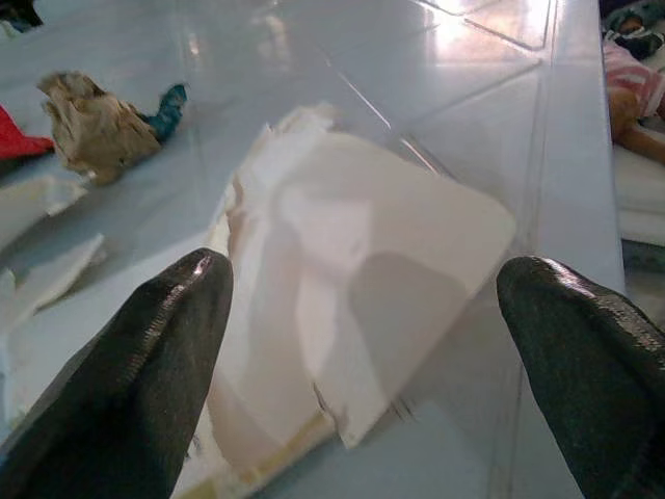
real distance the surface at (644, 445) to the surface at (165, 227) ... 7.0 inches.
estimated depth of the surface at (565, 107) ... 7.6 inches.
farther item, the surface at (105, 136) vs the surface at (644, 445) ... The surface at (105, 136).
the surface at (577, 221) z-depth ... 5.6 inches.
